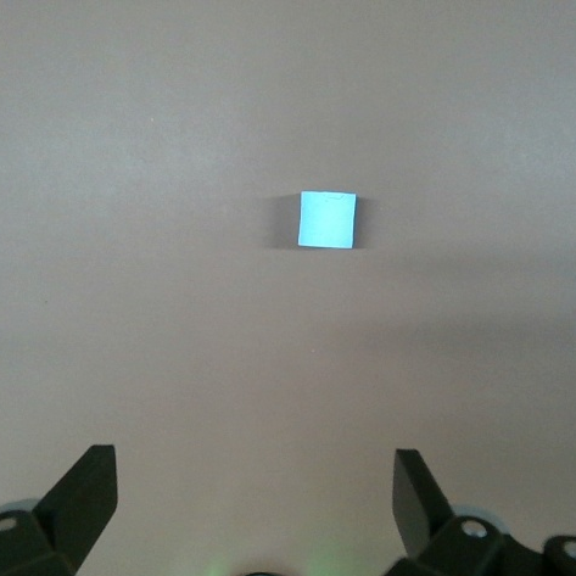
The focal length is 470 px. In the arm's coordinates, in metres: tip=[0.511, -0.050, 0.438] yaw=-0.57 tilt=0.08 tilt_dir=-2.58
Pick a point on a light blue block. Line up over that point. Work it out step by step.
Light blue block: pixel (325, 212)
Where the gripper would land: (288, 291)
Offset right in the picture: about 0.044 m
Offset up in the picture: about 0.096 m
Picture right, in the arm's axes = (cos(yaw), sin(yaw)) = (cos(-0.57), sin(-0.57)) = (0.842, -0.540)
Picture up, in the arm's axes = (-sin(yaw), cos(yaw)) = (0.540, 0.842)
Move = offset right * picture right + offset up * picture up = 0.044 * (0.842, -0.540) + 0.096 * (0.540, 0.842) = (0.089, 0.057) m
New position = tip + move = (0.511, -0.050) + (0.089, 0.057) = (0.600, 0.007) m
Distance to move = sqrt(0.089^2 + 0.057^2) = 0.106 m
Lined up before moving (within 0.02 m)? 0.106 >= 0.02, so no
